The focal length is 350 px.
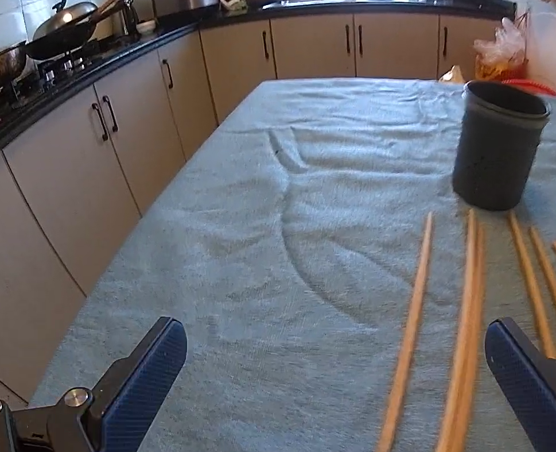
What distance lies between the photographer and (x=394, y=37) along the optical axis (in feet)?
4.20

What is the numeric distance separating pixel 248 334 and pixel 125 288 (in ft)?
0.39

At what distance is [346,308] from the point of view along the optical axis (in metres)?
0.23

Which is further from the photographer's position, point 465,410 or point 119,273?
point 119,273

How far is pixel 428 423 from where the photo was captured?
15.8 centimetres

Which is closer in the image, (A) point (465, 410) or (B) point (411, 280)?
(A) point (465, 410)

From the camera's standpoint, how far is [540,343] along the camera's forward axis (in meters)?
0.17

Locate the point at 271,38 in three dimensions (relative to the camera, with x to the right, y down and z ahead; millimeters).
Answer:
(-54, -830, 1425)

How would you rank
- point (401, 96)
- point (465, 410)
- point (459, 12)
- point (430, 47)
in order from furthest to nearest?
point (430, 47) > point (459, 12) > point (401, 96) > point (465, 410)

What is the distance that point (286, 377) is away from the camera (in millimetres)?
198

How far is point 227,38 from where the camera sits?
146.6 cm

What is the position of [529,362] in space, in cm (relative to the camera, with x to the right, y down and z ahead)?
(6.4, 3.7, 7.1)

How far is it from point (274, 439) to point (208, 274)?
13.9 centimetres

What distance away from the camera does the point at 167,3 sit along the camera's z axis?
54.44 inches

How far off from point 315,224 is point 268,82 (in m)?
0.43

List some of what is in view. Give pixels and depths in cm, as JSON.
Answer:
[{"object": "dark utensil holder", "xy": [501, 146], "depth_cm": 23.9}, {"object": "single stick", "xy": [400, 364], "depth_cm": 19.0}]

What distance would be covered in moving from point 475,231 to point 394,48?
4.392 ft

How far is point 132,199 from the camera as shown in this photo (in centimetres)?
119.4
